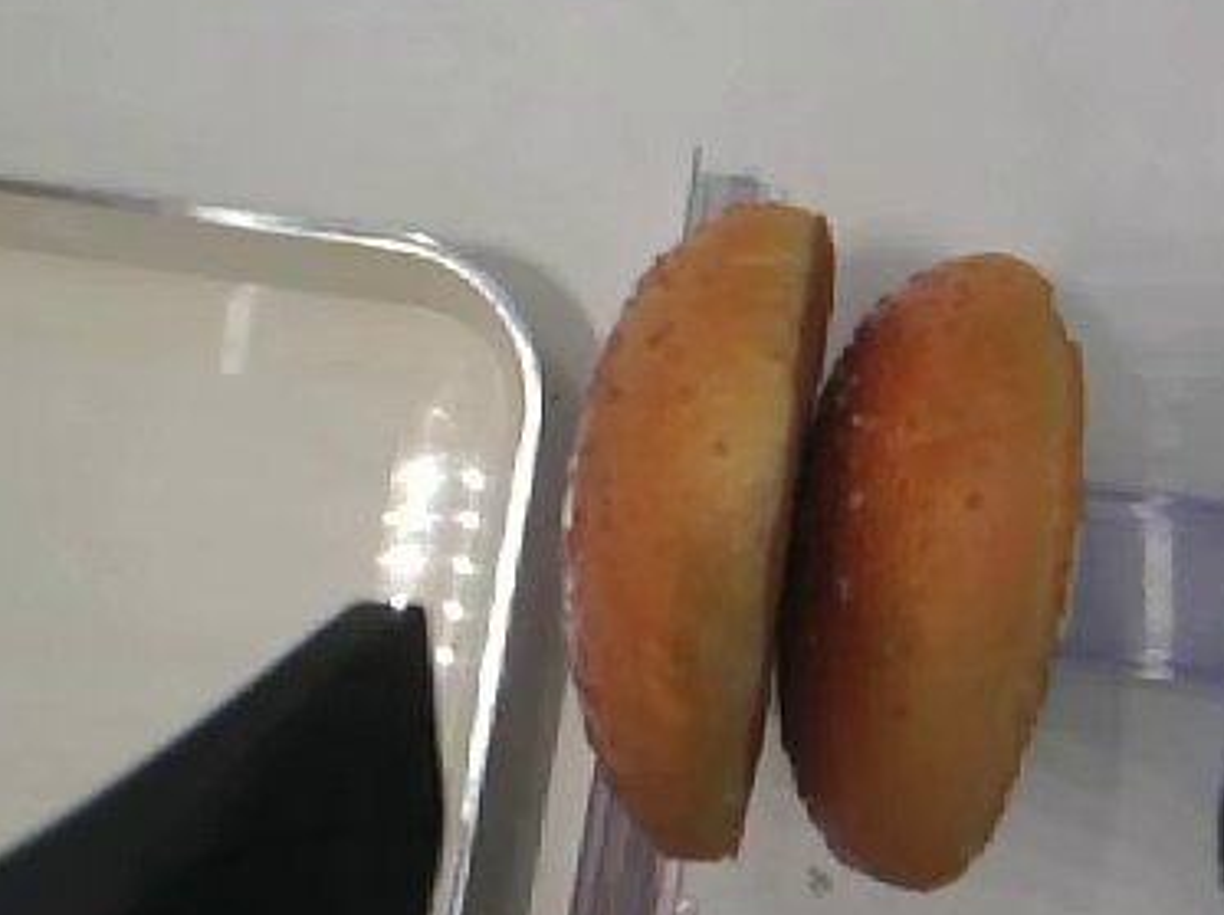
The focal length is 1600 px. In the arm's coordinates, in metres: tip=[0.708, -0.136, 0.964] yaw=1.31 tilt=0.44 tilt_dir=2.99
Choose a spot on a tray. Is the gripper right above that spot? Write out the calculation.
Tray: pixel (109, 441)
Where the gripper would land: (858, 604)
Offset right in the picture ~ -0.143 m
Offset up in the picture ~ 0.022 m
Picture right, in the arm's axes = (cos(yaw), sin(yaw)) = (cos(1.31), sin(1.31)) = (0.258, 0.966)
Picture up, in the arm's axes = (-sin(yaw), cos(yaw)) = (-0.966, 0.258)
Move = offset right * picture right + offset up * picture up = -0.143 * (0.258, 0.966) + 0.022 * (-0.966, 0.258) = (-0.058, -0.132) m
Target = tip + move = (0.708, -0.136) + (-0.058, -0.132) = (0.650, -0.268) m
Length of the move = sqrt((-0.058)**2 + (-0.132)**2) = 0.144 m
Lined up (within 0.02 m)? 0.144 >= 0.02, so no
